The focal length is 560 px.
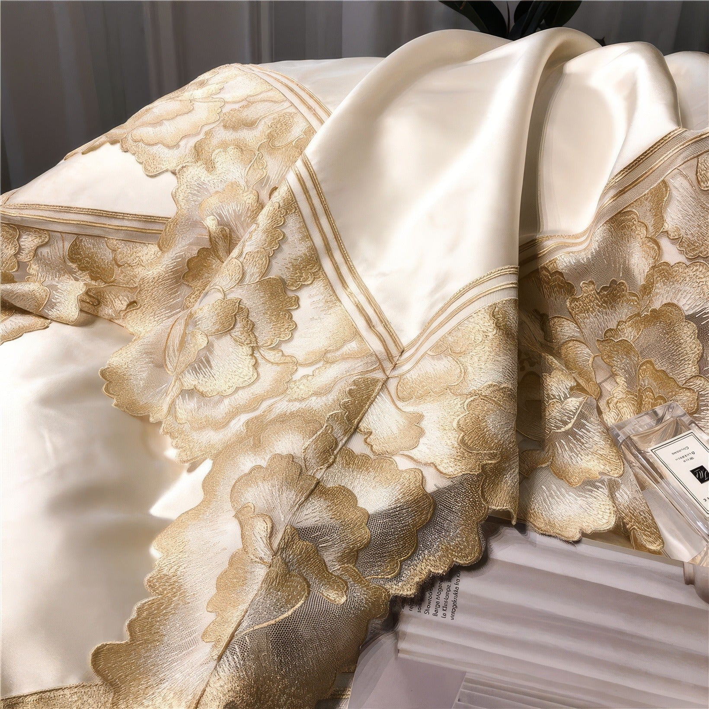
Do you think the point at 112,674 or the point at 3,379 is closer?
the point at 112,674

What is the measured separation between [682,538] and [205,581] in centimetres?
35

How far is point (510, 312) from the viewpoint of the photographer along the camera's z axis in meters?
0.48

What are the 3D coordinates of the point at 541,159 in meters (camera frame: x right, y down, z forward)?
(0.19, -0.20, 0.58)

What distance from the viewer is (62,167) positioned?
0.67 meters

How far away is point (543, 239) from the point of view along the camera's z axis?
564 millimetres

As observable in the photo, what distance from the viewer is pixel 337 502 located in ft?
1.33

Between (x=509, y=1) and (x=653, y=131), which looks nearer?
(x=653, y=131)

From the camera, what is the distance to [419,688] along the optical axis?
1.17ft

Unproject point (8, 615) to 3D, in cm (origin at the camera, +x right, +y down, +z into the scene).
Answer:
(-22, 17, 36)

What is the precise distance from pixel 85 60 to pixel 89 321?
110 cm

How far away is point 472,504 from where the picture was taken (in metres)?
0.41

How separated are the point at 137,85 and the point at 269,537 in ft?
5.11

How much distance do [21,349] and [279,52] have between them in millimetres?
1328

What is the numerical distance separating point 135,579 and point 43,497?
0.10m

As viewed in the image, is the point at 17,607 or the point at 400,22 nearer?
the point at 17,607

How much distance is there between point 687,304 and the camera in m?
0.49

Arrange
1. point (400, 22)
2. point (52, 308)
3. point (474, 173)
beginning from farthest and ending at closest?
point (400, 22)
point (52, 308)
point (474, 173)

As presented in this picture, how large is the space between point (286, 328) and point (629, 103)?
0.42 meters

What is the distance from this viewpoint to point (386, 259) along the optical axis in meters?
0.54

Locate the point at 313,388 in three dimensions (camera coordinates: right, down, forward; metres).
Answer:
(-0.03, 0.03, 0.48)

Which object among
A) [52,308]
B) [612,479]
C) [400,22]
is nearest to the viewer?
[612,479]

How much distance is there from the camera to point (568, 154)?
0.58 metres
